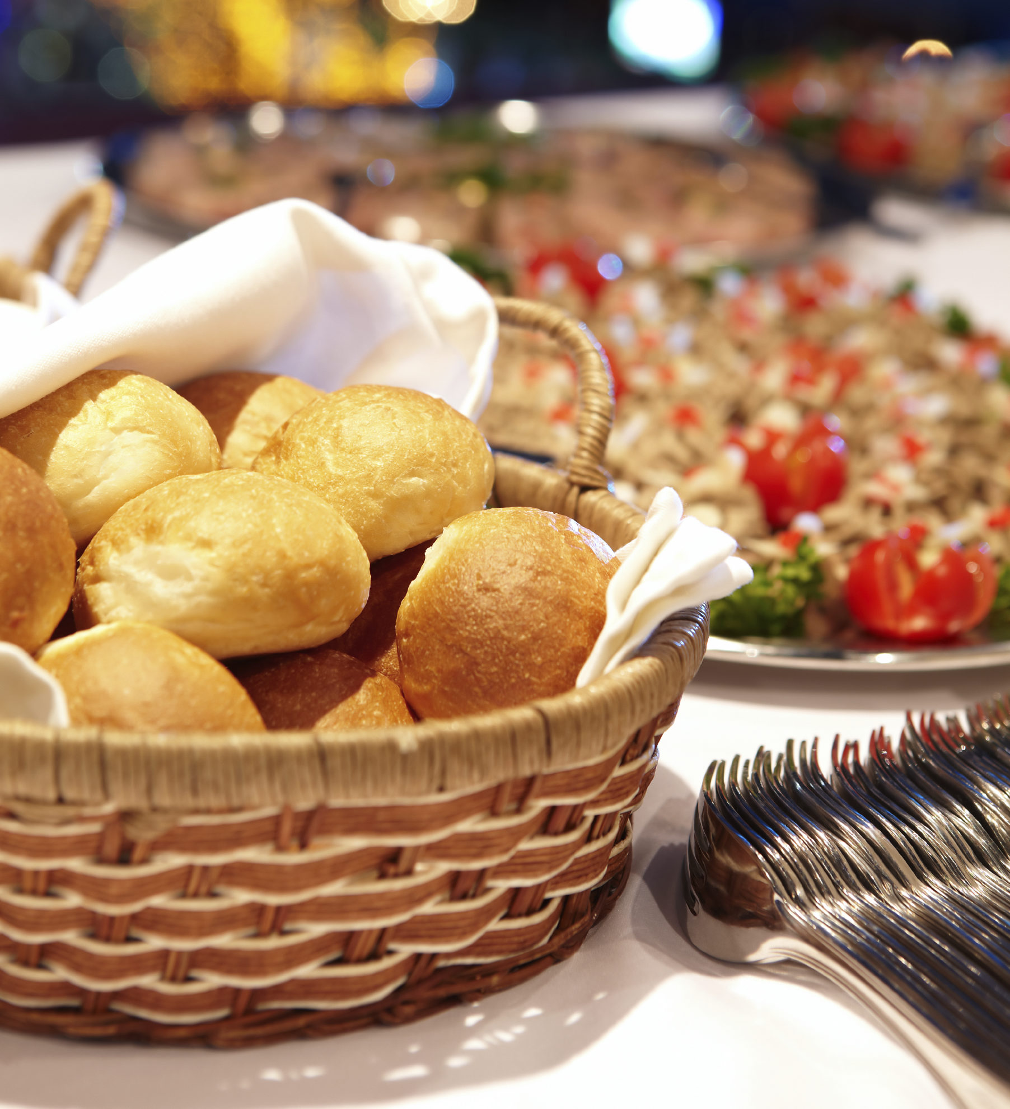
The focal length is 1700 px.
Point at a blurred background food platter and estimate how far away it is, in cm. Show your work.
Location: (472, 184)
Endpoints: (107, 157), (810, 206)
Size in the image = √((810 − 107)² + (206 − 157)²) = 705 px
Physical size ≈ 47.7 cm
Distance = focal length × physical size / size in the image = 1700 × 47.7 / 705 = 115.0 cm
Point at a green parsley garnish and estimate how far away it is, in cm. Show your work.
Location: (772, 599)
Endpoints: (713, 635), (819, 566)
Size in the image = √((819 − 713)² + (635 − 566)²) = 126 px
Physical size ≈ 4.2 cm
Distance = focal length × physical size / size in the image = 1700 × 4.2 / 126 = 56.7 cm
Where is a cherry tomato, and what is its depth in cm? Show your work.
Location: (918, 589)
Endpoints: (845, 586), (995, 592)
Size in the image = √((995 − 845)² + (592 − 586)²) = 150 px
Physical size ≈ 5.0 cm
Distance = focal length × physical size / size in the image = 1700 × 5.0 / 150 = 56.7 cm
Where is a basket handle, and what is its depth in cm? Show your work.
Location: (588, 383)
Endpoints: (534, 300), (608, 485)
Size in the image = √((608 − 534)² + (485 − 300)²) = 199 px
Physical size ≈ 6.1 cm
Distance = focal length × physical size / size in the image = 1700 × 6.1 / 199 = 52.1 cm
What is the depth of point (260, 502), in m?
0.431
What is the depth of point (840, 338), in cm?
86.1
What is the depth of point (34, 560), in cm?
41.4
